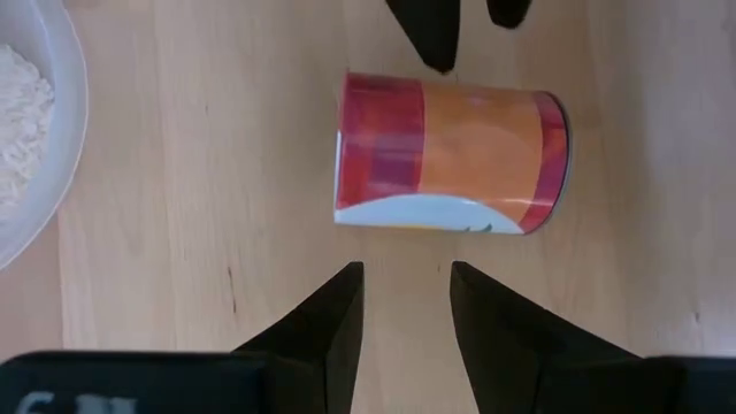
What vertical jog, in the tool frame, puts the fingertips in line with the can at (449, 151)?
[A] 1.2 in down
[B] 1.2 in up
[B]
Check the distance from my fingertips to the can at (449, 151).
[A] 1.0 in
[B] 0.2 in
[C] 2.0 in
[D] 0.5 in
[C]
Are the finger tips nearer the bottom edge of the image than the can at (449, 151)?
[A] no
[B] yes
[B]
